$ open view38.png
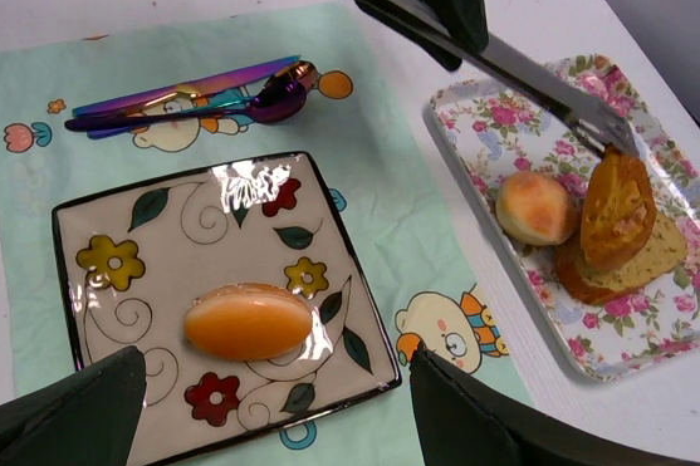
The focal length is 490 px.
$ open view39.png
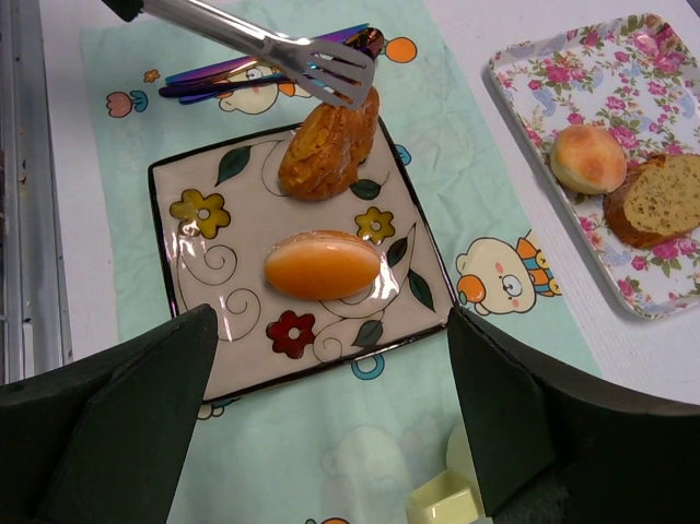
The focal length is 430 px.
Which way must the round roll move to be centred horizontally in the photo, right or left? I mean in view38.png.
right
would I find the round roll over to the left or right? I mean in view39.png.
right
